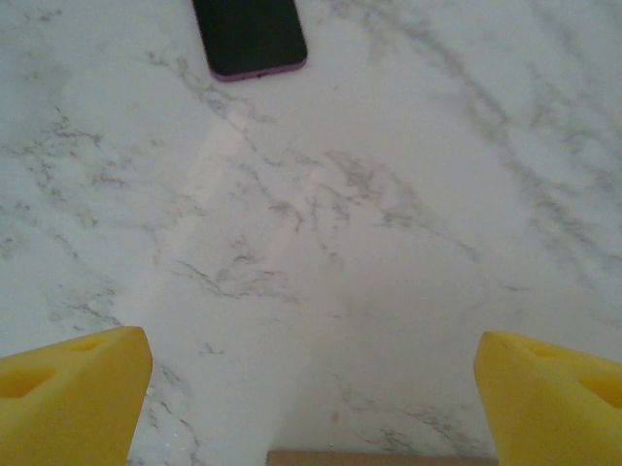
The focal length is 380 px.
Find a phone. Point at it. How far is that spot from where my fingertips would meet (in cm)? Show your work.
Where the fingertips would meet: at (313, 349), depth ≈ 9.5 cm
Phone: at (254, 39), depth ≈ 26.5 cm
Forward = object depth - fingertip depth = 26.5 - 9.5 = 17.0 cm
Right of the fingertips ≈ -4.0 cm
Down from the fingertips ≈ -16.4 cm
Distance = sqrt(forward^2 + right^2 + down^2) = sqrt(17.0^2 + (-4.0)^2 + (-16.4)^2) = 24.0 cm
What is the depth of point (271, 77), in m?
0.272
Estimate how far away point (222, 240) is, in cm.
25.1
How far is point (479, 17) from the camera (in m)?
0.304
